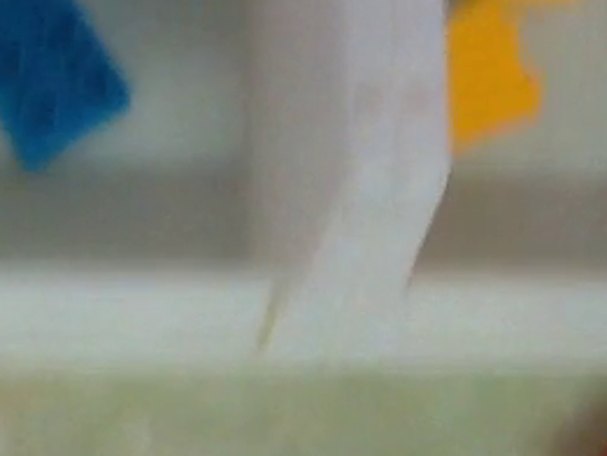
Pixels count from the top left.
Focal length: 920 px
Operator: Say the depth of the tray located at (x=347, y=73). Use meters.
Robot: The range from the camera to the tray located at (x=347, y=73) is 0.184 m.
Operator: Compute the depth of the point at (x=136, y=415) in camera coordinates. Use meters.
Robot: In this image, the depth of the point at (x=136, y=415) is roughly 0.241 m.
Operator: Give me the range from the camera to the point at (x=115, y=12). Use meters.
Robot: From where the picture was taken, the point at (x=115, y=12) is about 0.247 m away.
Operator: Is it the point at (x=122, y=431) or the point at (x=343, y=271) that's closer to the camera?
Robot: From the camera's viewpoint, the closer of the point at (x=122, y=431) and the point at (x=343, y=271) is the point at (x=343, y=271).
Operator: Looking at this photo, what's the depth of the point at (x=152, y=280) in meters?
Robot: The point at (x=152, y=280) is at a depth of 0.201 m.
Operator: Find the distance between the point at (x=217, y=182) and the camera. Use meters.
Robot: The point at (x=217, y=182) lies at roughly 0.252 m from the camera.
Operator: Less than 0.19 m from the camera: is that where the point at (x=68, y=247) is?
Robot: No.
